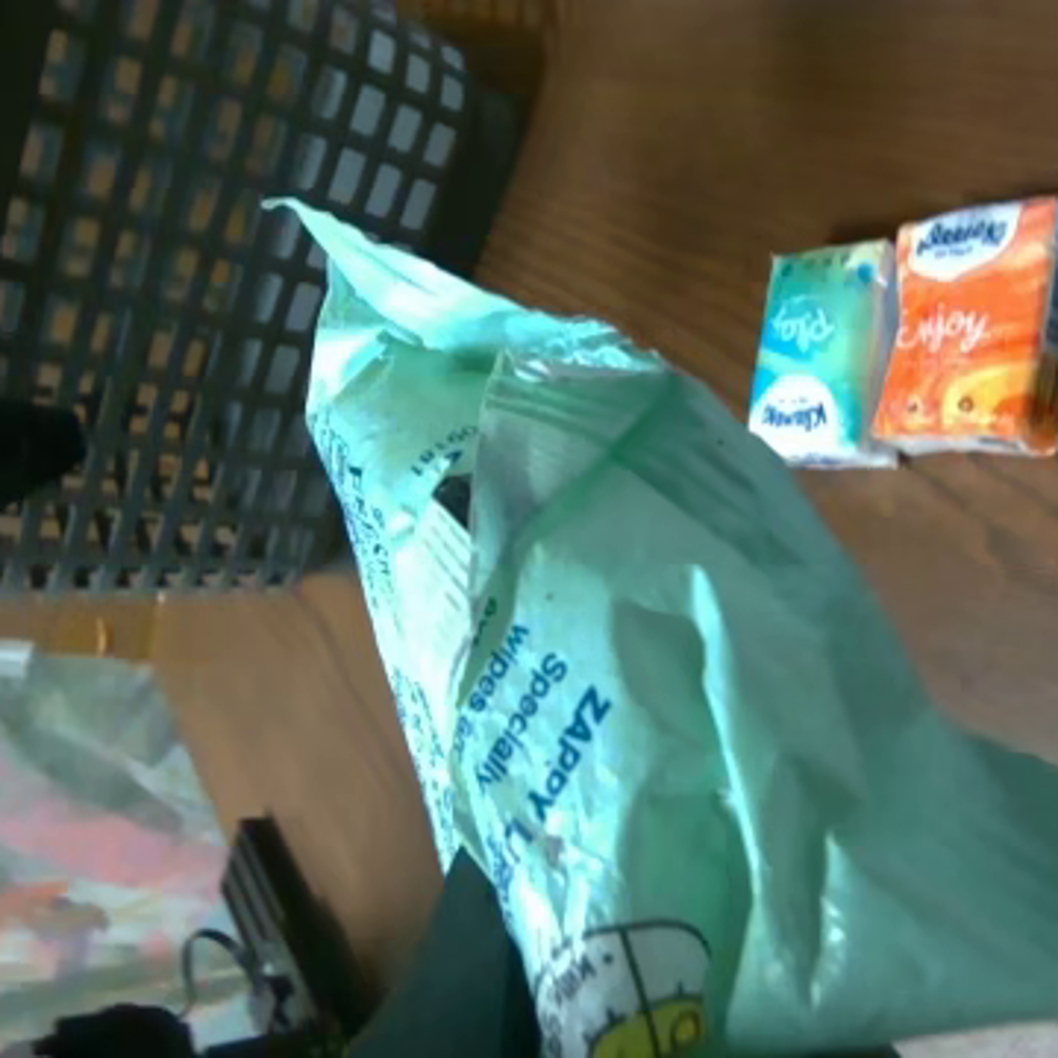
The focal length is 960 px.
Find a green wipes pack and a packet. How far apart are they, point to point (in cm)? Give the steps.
Green wipes pack: pixel (803, 877), depth: about 6.7 cm
Packet: pixel (985, 260), depth: about 28.1 cm
Difference across the image: about 14.7 cm
Depth difference = 28.1 - 6.7 = 21.4 cm
Total distance = sqrt(difference across the image^2 + depth difference^2) = sqrt(14.7^2 + 21.4^2) = 26.0 cm
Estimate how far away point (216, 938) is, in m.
0.60
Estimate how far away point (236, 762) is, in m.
0.74
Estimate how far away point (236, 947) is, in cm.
60.0
